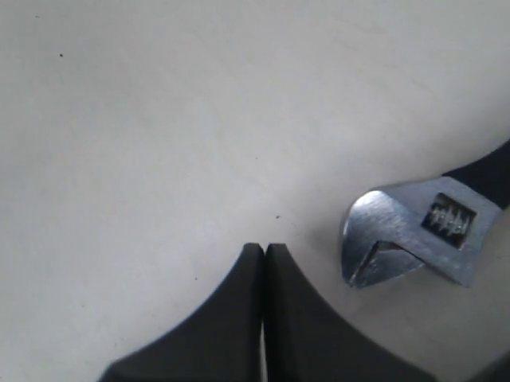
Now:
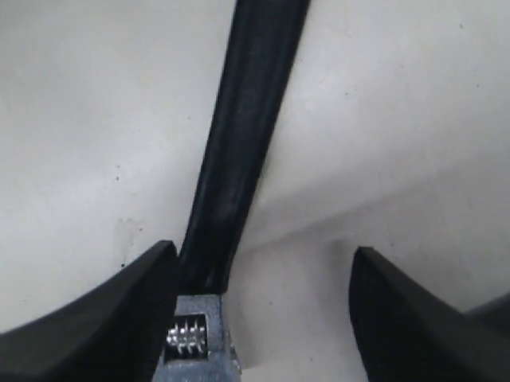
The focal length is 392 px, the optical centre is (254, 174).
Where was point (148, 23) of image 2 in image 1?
out of view
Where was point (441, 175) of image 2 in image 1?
out of view
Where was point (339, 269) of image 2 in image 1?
out of view
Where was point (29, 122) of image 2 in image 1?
out of view
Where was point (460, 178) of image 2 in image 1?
out of view
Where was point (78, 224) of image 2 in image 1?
out of view
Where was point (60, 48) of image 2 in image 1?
out of view
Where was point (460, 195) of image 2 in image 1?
out of view
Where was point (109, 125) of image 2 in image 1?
out of view
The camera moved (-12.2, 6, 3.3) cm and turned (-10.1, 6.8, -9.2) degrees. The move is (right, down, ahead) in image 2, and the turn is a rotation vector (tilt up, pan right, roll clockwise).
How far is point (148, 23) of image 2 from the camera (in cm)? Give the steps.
In image 1: out of view, so can't triangulate
Depth: about 14.3 cm
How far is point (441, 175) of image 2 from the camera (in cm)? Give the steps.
In image 1: out of view, so can't triangulate
Depth: about 14.1 cm
